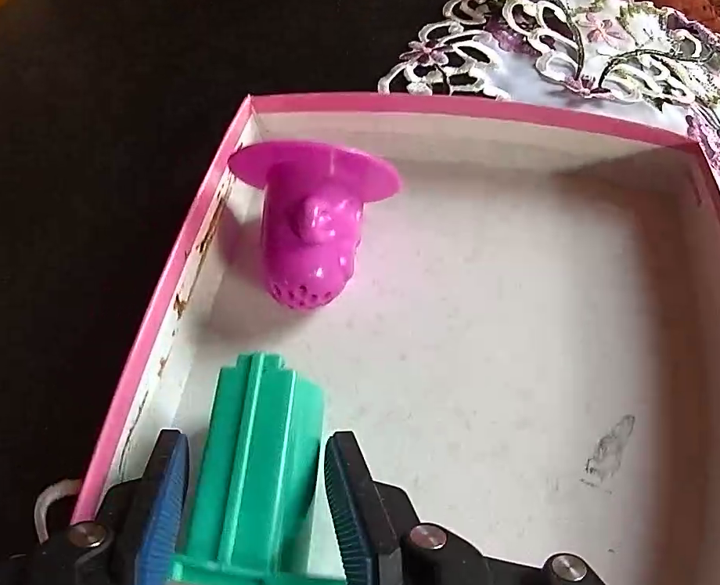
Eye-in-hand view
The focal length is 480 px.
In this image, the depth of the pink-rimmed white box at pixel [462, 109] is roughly 16.7 cm.
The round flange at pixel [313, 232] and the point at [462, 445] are 7.5 cm apart.
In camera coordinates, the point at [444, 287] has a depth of 15.9 cm.
